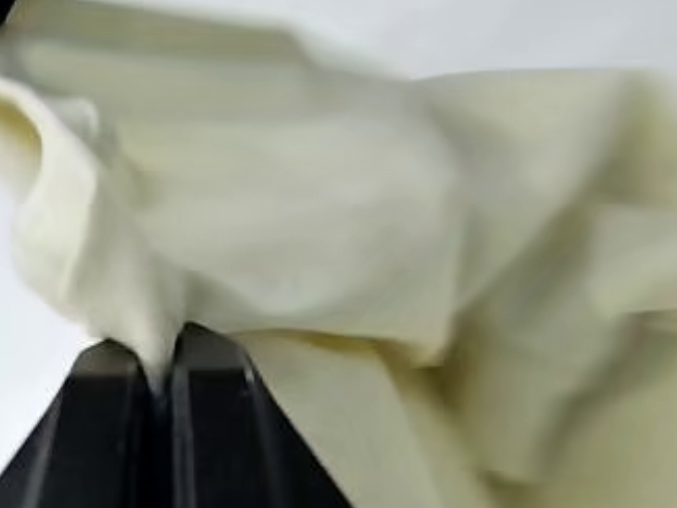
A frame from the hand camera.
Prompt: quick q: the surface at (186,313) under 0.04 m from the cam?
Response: no

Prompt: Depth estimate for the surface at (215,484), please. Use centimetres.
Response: 5.9 cm

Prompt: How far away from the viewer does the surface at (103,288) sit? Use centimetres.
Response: 8.4 cm

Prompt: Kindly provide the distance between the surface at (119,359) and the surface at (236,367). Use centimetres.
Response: 1.6 cm

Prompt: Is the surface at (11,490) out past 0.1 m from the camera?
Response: no

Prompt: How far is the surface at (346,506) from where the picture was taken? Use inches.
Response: 2.4 in

